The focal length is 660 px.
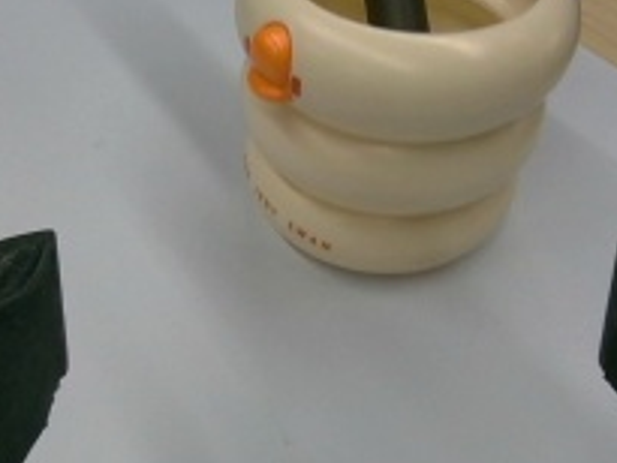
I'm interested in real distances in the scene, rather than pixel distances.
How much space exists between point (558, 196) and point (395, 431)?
12.2 centimetres

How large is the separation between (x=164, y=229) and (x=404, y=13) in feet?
0.390

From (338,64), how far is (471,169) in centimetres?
5.5

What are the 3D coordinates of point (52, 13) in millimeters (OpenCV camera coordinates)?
(-135, -115, 337)

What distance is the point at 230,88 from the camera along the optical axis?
30.3cm

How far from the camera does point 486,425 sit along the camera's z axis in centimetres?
20.6

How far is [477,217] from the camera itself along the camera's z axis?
22.4 cm

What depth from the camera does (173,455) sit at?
0.197m

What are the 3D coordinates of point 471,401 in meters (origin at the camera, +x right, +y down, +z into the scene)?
(0.051, 0.054, 0.211)

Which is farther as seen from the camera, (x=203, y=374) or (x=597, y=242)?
(x=597, y=242)

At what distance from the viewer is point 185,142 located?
280 millimetres

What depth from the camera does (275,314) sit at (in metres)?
0.228

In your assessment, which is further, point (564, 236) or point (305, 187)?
point (564, 236)

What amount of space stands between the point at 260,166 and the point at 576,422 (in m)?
0.133

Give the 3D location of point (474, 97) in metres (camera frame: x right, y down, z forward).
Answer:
(0.043, -0.035, 0.174)

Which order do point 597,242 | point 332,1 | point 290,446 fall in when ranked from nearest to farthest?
point 290,446
point 332,1
point 597,242

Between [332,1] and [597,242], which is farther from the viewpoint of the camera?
[597,242]

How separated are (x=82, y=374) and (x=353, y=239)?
0.327 feet

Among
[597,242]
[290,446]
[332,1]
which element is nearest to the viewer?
[290,446]

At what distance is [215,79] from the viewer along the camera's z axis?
12.08 inches

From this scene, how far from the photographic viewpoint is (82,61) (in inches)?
12.33

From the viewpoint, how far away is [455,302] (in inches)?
9.21

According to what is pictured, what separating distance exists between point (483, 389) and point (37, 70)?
245 millimetres
